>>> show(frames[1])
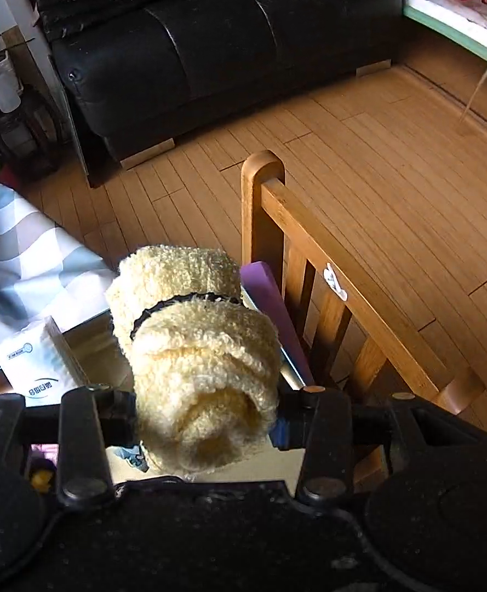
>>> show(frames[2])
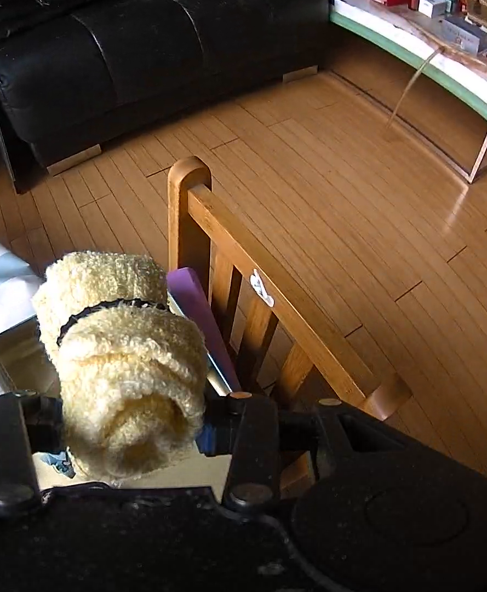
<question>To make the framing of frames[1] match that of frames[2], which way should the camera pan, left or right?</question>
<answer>right</answer>
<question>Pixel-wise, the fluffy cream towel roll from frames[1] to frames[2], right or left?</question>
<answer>left</answer>
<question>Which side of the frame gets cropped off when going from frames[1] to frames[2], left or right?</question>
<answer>left</answer>
